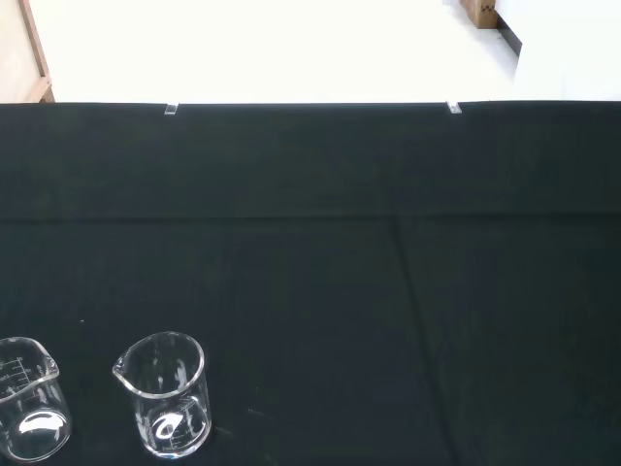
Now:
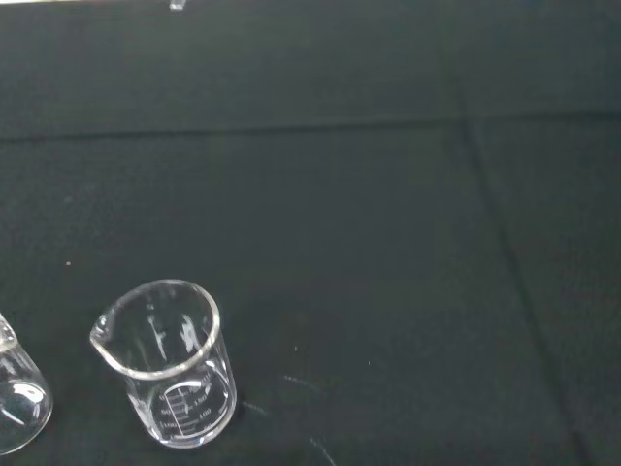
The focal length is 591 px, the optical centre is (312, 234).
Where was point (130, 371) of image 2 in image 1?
[140, 392]
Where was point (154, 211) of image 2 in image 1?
[152, 282]
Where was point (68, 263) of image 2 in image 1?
[82, 320]
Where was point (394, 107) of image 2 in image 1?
[342, 207]
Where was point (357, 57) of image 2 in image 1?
[316, 166]
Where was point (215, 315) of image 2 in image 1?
[201, 359]
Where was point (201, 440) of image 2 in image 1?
[185, 452]
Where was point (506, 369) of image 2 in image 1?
[409, 407]
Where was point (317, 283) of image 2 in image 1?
[276, 341]
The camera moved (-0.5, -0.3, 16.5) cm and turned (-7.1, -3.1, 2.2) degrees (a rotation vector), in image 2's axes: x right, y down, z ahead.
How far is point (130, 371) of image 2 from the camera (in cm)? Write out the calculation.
In image 1: (140, 392)
Lens distortion: small
Without the rotation = (140, 392) rotated by (7.1, 3.1, -2.2) degrees = (183, 320)
Parallax in x = 183 - 130 = 53 px
Pixels from centre = 183 - 312 = -129 px
Depth = (focal length * move right - pixels from centre * move ahead) / parallax = (591 * (-0.5) - (-129) * 16.5) / 53 = (-295.5 - (-2128.5)) / 53 = 1833 / 53 = 34.6 cm
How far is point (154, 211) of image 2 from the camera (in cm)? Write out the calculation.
In image 1: (152, 282)
Lens distortion: small
Without the rotation = (152, 282) rotated by (7.1, 3.1, -2.2) degrees = (187, 214)
Parallax in x = 187 - 154 = 33 px
Pixels from centre = 187 - 312 = -125 px
Depth = (focal length * move right - pixels from centre * move ahead) / parallax = (591 * (-0.5) - (-125) * 16.5) / 33 = (-295.5 - (-2062.5)) / 33 = 1767 / 33 = 53.5 cm
